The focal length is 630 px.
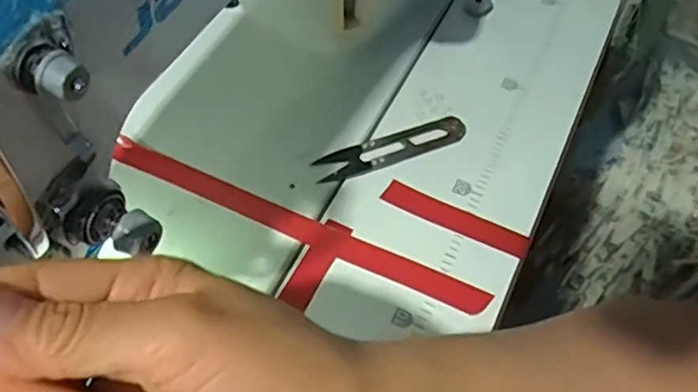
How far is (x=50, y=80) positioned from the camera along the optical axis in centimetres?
17.7

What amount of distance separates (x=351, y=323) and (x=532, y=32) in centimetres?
27.3

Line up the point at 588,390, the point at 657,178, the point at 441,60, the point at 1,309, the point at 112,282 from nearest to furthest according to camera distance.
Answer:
1. the point at 1,309
2. the point at 112,282
3. the point at 588,390
4. the point at 441,60
5. the point at 657,178

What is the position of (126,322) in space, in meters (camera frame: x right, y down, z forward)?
(-0.062, 0.035, 0.174)

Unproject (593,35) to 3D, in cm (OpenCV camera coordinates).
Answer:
(18.6, -12.1, 47.7)

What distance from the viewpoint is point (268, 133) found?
46.0cm

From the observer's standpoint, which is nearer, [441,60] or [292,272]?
[292,272]

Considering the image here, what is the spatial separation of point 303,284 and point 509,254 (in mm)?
124

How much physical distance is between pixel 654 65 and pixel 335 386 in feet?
2.86

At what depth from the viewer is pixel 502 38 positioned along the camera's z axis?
0.48 metres

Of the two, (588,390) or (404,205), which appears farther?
(404,205)

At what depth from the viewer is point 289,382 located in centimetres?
18.1

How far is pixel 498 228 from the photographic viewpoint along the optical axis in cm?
38.8

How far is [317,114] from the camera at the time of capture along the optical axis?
469 millimetres

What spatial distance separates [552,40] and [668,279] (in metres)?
0.54

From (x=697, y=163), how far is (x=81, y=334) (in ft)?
2.66

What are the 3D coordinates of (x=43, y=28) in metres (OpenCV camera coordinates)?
(-0.090, -0.049, 0.186)

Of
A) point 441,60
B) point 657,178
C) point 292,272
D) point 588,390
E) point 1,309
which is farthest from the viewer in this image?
point 657,178

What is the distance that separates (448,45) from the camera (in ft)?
1.53

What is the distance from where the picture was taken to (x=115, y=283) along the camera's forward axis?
0.20m

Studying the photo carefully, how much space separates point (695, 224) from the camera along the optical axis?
77.8 centimetres

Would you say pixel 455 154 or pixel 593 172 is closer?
pixel 455 154

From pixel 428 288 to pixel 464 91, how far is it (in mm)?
155
